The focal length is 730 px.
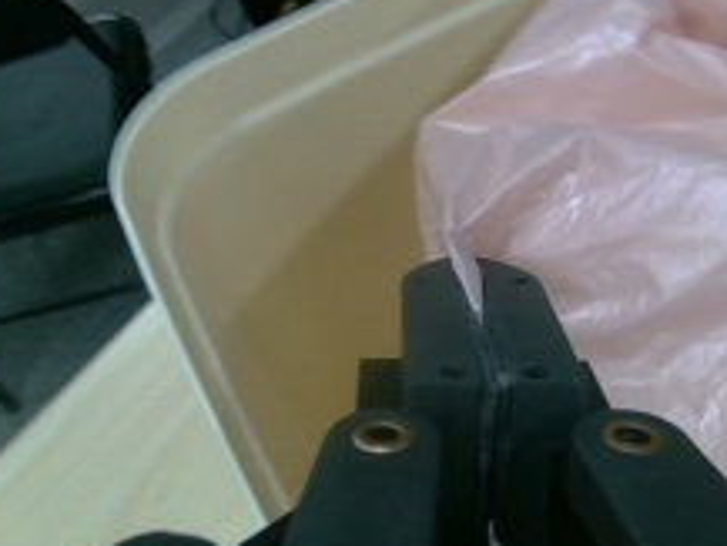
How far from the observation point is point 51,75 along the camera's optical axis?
109.5cm

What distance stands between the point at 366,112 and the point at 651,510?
0.585ft

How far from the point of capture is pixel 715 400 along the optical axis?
125mm

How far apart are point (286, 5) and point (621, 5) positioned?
1.519m

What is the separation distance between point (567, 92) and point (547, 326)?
3.68 inches

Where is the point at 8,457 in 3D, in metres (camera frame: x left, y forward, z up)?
(0.231, 0.480, -0.120)

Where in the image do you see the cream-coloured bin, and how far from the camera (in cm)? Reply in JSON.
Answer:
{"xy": [239, 209], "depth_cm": 21.4}

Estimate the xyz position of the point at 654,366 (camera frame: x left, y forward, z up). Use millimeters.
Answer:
(-54, 131, -17)

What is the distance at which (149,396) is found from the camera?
487 mm

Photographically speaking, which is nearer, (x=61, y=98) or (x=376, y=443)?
(x=376, y=443)

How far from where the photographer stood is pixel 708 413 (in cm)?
12.4

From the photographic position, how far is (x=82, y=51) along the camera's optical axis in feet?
3.650

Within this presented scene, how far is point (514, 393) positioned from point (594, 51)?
11.4cm

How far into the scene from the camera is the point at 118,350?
1.681ft

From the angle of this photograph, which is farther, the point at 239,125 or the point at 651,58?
the point at 239,125

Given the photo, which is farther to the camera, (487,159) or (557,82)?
(557,82)

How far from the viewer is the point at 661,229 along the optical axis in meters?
0.133

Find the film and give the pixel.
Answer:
[464,273]

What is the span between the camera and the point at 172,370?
49.7cm
